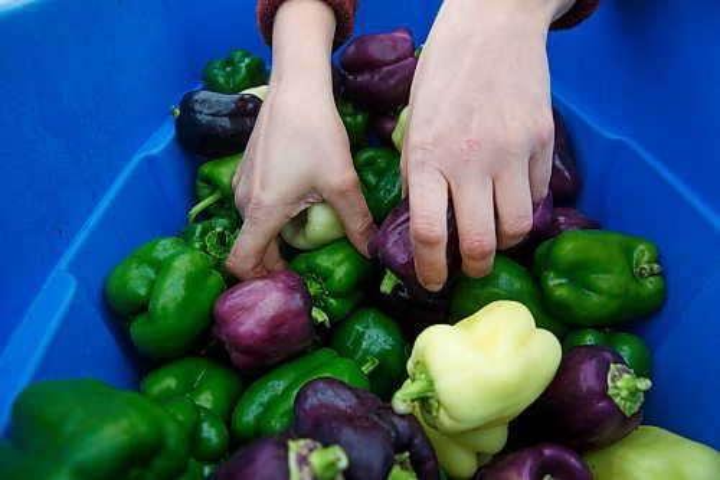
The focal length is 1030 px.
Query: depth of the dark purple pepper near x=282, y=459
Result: Roughly 17.8 inches.
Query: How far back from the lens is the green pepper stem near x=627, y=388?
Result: Roughly 22.4 inches.
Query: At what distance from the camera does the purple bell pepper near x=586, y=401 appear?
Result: Roughly 22.5 inches.
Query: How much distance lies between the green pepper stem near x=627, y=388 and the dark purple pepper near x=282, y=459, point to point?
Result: Roughly 8.5 inches.
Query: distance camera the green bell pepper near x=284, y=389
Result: Roughly 24.1 inches.
